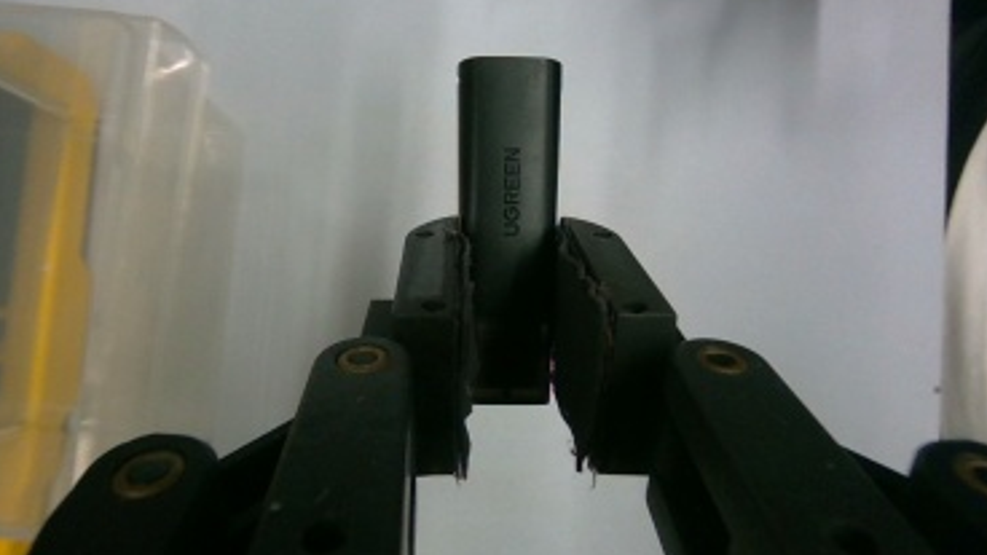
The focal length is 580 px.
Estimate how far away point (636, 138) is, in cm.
23.1
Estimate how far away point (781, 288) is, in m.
0.225
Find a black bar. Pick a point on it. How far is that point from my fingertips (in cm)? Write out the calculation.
Where the fingertips would meet: at (506, 283), depth ≈ 11.2 cm
Black bar: at (510, 84), depth ≈ 8.7 cm
Ahead = object depth − fingertip depth = 8.7 − 11.2 = -2.5 cm
Right of the fingertips ≈ -0.2 cm
Down from the fingertips ≈ -3.1 cm
Total distance = √(ahead² + right² + down²) = √((-2.5)² + (-0.2)² + (-3.1)²) = 4.0 cm
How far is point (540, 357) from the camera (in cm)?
9.0
